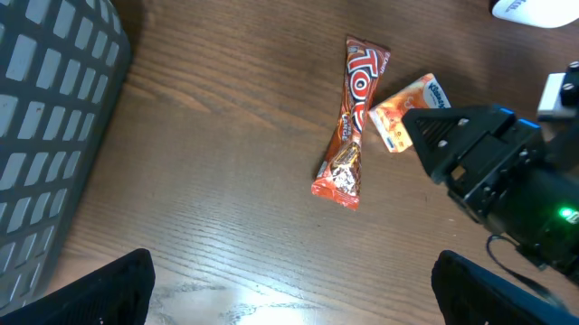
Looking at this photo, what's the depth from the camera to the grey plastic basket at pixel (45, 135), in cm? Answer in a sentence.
The grey plastic basket at pixel (45, 135) is at a depth of 21 cm.
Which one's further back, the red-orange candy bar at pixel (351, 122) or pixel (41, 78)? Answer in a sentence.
Between the red-orange candy bar at pixel (351, 122) and pixel (41, 78), the greater distance from the camera belongs to the red-orange candy bar at pixel (351, 122).
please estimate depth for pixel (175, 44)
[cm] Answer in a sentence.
Pixel (175, 44) sits 32 cm from the camera.
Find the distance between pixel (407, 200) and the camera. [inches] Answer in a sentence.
Relative to the camera, pixel (407, 200) sits at a depth of 13 in.
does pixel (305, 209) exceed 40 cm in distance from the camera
no
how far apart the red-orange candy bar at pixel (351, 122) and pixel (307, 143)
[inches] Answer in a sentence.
The distance from the red-orange candy bar at pixel (351, 122) to pixel (307, 143) is 2 in.
